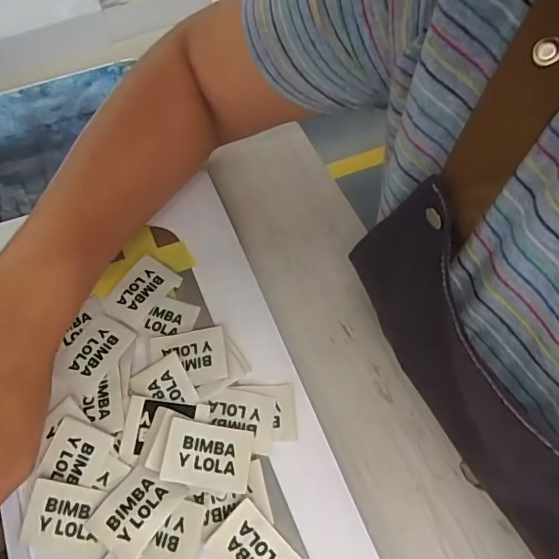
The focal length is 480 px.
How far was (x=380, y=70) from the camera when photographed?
0.271 metres

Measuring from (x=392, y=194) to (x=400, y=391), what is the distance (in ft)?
0.463

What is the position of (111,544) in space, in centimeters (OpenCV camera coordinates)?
(-9.1, 14.2, 25.3)

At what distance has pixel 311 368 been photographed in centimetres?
33.3

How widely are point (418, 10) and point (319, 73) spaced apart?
0.071 m

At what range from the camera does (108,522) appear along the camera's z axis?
256mm

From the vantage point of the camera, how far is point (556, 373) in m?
0.224

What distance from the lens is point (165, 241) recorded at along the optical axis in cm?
34.9

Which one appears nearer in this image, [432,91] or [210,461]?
[432,91]

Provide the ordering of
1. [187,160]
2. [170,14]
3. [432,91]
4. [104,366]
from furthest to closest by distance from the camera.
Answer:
[170,14] → [187,160] → [104,366] → [432,91]

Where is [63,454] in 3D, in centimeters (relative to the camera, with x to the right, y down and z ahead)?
(-12.6, 10.2, 27.2)

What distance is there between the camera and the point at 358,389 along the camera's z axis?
0.329 metres

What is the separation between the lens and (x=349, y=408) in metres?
0.321

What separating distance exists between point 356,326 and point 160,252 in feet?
0.502

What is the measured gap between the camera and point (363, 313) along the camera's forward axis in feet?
1.171

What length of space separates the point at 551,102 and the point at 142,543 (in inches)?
11.29

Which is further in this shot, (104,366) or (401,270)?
(104,366)

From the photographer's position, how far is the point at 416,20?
0.754 ft

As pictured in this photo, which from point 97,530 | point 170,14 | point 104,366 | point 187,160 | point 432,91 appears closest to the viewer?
point 432,91

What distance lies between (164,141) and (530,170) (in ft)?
0.688

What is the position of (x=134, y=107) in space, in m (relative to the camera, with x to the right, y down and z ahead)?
(-0.095, -0.112, 0.300)

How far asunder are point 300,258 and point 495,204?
168 mm
